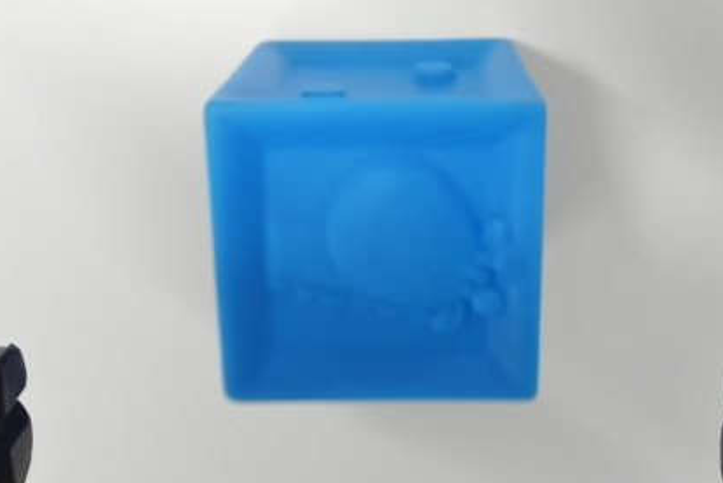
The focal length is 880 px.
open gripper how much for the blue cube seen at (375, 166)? 54 mm
